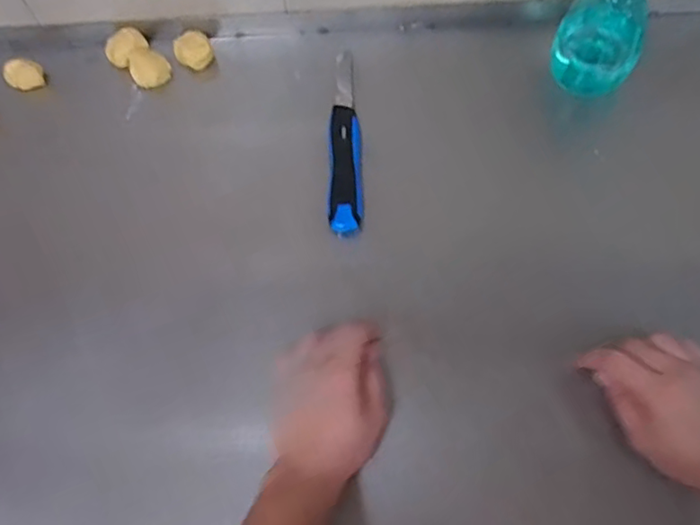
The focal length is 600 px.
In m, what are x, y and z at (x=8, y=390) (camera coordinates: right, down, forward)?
(-0.318, 0.119, 0.565)

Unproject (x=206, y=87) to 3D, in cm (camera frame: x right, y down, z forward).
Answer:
(-17.1, -20.9, 71.9)

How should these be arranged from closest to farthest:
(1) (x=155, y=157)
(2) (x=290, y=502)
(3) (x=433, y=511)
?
(2) (x=290, y=502), (3) (x=433, y=511), (1) (x=155, y=157)

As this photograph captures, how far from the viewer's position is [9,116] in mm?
713

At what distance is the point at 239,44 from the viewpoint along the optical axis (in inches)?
28.96

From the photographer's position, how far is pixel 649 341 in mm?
505

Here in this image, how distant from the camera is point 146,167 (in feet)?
2.228

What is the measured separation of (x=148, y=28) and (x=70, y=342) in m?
0.406

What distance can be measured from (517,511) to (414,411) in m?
0.116

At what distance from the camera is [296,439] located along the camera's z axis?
18.78 inches

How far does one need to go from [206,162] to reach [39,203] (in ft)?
0.605

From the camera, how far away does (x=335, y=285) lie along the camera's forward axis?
59.1cm

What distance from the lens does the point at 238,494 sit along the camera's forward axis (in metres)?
0.525

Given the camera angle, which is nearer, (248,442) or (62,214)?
(248,442)

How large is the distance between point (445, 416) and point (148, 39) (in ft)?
1.871

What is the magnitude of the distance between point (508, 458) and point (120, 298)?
0.404 m

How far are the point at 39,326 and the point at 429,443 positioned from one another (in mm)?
392

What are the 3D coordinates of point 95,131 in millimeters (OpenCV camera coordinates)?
(-293, -151, 696)

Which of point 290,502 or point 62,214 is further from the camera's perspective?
point 62,214

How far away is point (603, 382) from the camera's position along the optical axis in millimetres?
515

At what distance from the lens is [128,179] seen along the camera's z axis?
0.674 meters

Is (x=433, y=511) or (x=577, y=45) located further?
(x=577, y=45)

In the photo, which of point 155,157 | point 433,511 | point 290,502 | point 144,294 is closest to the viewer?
point 290,502
